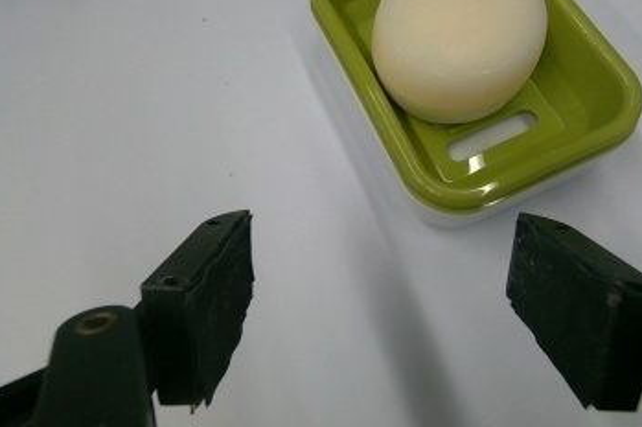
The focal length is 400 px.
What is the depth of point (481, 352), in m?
0.154
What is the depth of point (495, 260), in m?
0.163
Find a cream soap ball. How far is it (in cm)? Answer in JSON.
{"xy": [460, 34], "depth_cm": 14.2}
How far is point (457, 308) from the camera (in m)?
0.159
